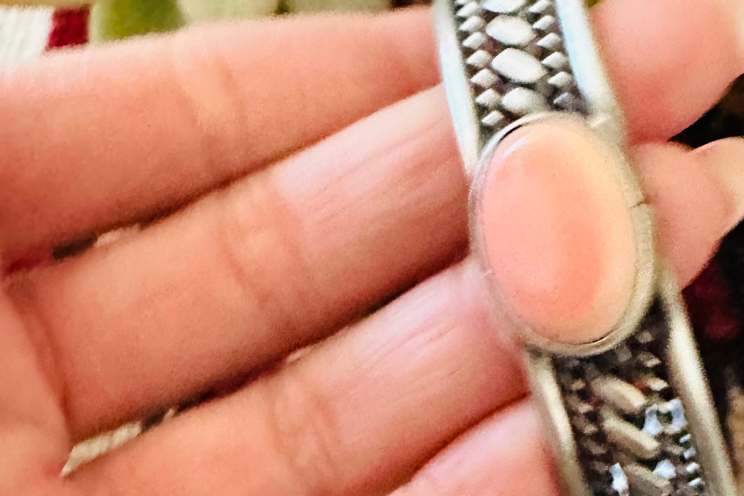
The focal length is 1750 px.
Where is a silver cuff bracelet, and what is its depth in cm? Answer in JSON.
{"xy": [651, 352], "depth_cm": 16.7}
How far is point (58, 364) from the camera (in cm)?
18.4
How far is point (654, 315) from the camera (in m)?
0.17
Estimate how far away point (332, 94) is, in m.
0.19
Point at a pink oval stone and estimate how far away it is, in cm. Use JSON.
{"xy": [559, 230], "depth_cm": 16.3}
